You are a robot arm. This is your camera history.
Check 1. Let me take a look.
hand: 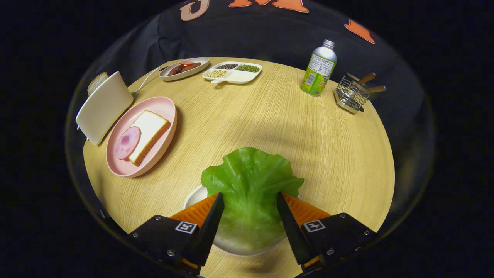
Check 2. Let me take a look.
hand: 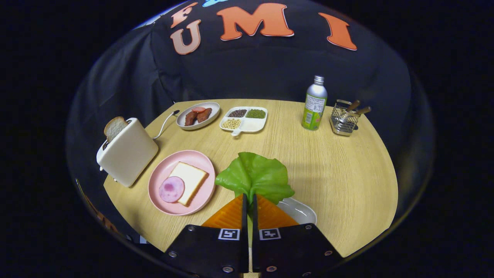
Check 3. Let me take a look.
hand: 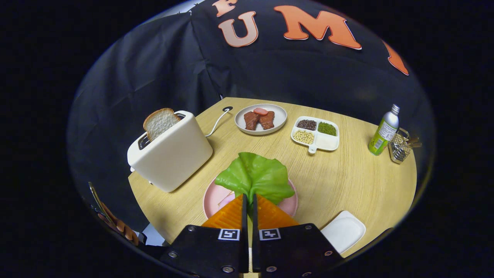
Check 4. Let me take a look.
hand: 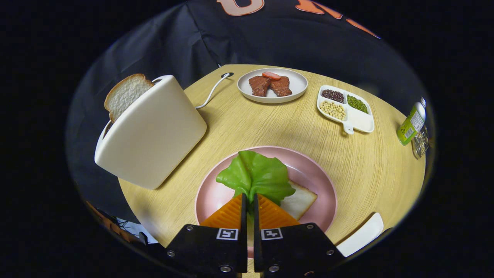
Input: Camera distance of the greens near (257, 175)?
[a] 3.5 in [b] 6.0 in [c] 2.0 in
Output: b
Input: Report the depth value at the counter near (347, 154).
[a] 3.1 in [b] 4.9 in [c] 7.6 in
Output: c
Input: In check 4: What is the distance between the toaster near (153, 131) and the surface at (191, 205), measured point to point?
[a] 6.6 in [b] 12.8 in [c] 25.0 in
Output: a
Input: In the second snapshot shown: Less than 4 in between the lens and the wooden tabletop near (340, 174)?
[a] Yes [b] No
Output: b
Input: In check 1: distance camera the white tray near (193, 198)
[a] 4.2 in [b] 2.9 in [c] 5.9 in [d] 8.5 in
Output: c
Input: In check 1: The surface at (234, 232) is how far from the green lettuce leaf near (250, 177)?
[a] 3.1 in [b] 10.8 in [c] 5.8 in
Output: a
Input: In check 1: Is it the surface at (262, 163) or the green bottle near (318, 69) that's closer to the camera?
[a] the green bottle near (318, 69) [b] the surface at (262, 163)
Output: b
